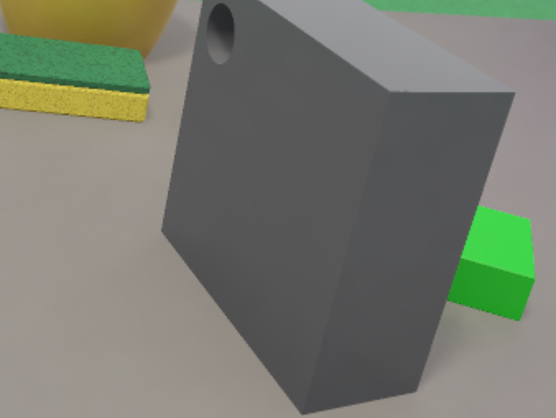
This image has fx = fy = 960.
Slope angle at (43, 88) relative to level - 89 degrees
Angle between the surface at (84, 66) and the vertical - 90 degrees
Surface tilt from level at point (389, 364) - 90 degrees
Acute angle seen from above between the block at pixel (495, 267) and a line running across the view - 78 degrees
